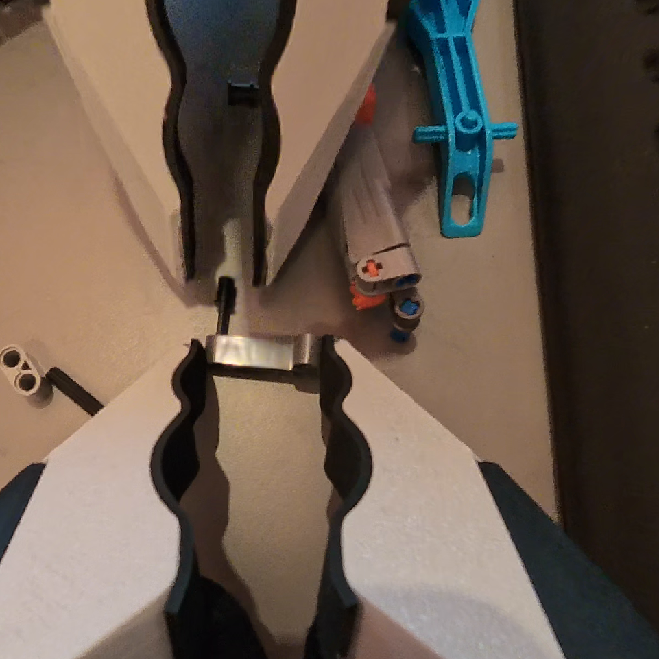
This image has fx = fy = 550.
**Estimate how far the short grey beam near (257, 352) lies from the point at (234, 391) in the physical scene. I need it in centimetres.**
About 1.3 centimeters.

**Are the camera and the short grey beam near (257, 352) separated by more than 10 centimeters? Return a boolean.**
True

**Depth reading at the point at (320, 153) in centimetres?**
Estimated at 13.1 centimeters.

**how far away is the point at (234, 391) from the camera in this shot
I need it in centimetres.**
Approximately 15.0 centimeters.

**in the picture how much farther away the point at (607, 71) is than the point at (206, 461)
I need it in centimetres.**
Estimated 2.8 centimeters.

**How far is the point at (444, 188) from where the picture was taken in centimetres?**
Around 17.0 centimeters.

**camera to the point at (590, 145) distance pls
I need it in centimetres.**
Roughly 16.5 centimeters from the viewpoint.

